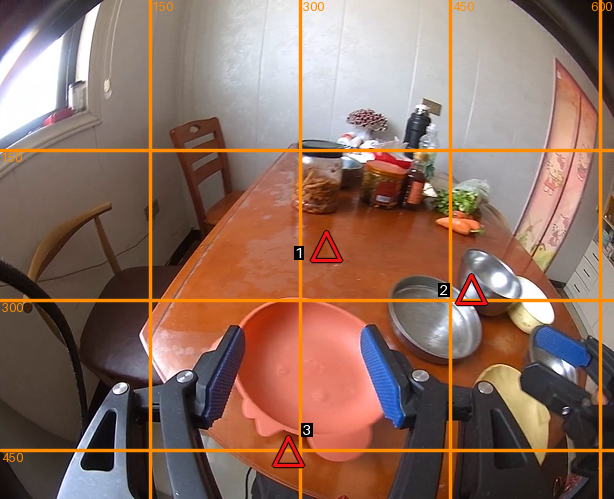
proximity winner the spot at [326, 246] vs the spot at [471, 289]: spot at [471, 289]
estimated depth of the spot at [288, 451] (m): 0.153
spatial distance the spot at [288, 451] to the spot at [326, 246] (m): 0.305
